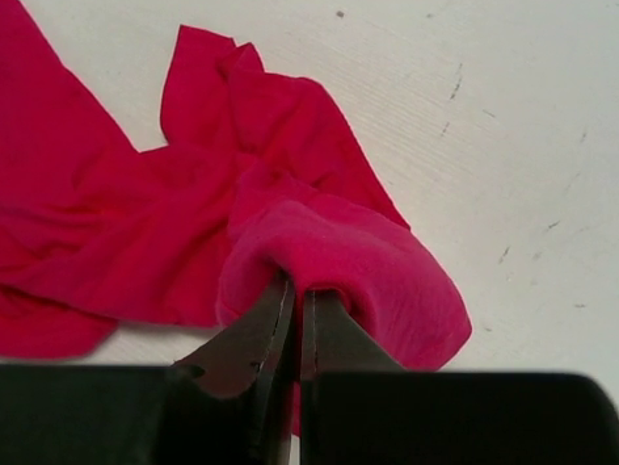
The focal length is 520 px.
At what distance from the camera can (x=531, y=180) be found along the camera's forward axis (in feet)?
1.255

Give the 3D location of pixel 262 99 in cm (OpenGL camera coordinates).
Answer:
(-3.4, 9.6, -37.1)

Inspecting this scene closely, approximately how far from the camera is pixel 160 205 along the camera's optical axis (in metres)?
0.338

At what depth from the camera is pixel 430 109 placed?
39.4 cm

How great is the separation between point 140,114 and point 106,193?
7.2 cm

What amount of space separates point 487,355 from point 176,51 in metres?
0.322

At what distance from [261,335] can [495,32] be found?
1.317ft

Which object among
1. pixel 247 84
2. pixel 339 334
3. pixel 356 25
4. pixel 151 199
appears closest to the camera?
pixel 339 334

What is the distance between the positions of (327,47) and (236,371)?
0.370 meters

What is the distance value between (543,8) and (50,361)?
18.19 inches

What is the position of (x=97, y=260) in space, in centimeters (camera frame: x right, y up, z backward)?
(-13.2, -1.7, -32.4)

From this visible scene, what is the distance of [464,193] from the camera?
37.9 centimetres

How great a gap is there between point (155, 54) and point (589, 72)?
348mm

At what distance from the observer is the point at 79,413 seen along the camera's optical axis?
32mm

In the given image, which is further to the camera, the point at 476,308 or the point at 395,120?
the point at 395,120

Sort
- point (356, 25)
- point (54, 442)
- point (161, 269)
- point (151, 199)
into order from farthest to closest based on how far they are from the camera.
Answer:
point (356, 25) > point (151, 199) > point (161, 269) > point (54, 442)

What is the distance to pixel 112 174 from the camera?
0.362 metres

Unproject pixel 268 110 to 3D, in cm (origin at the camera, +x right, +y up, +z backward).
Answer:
(-2.9, 8.7, -36.6)

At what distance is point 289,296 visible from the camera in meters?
0.117

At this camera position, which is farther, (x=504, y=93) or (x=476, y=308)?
(x=504, y=93)

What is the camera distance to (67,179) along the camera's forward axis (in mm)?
354

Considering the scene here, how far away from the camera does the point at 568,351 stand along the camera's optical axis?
13.89 inches

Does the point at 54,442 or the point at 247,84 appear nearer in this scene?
the point at 54,442
